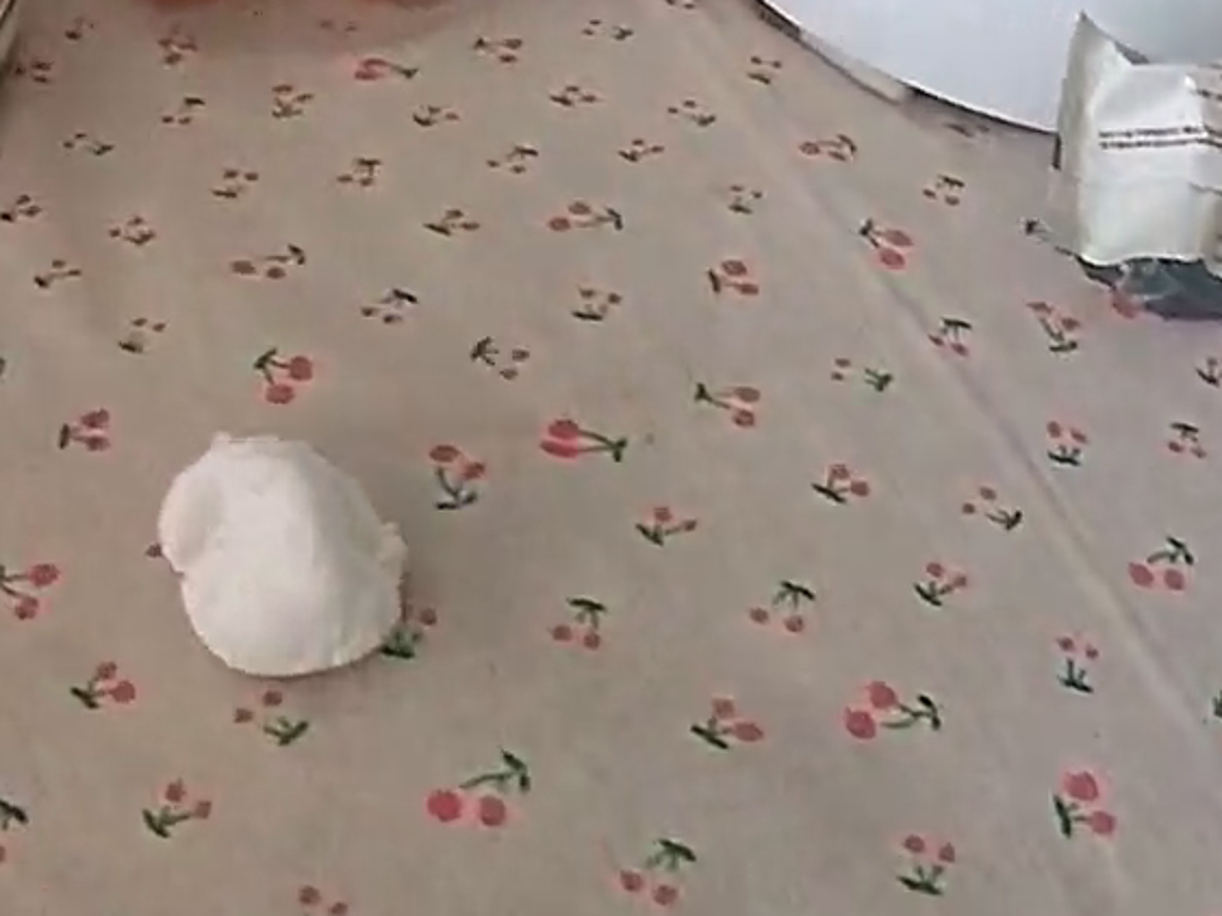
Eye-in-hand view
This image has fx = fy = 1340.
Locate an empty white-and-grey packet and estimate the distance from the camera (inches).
(1205, 202), 11.4 in
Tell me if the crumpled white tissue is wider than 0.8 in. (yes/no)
Yes.
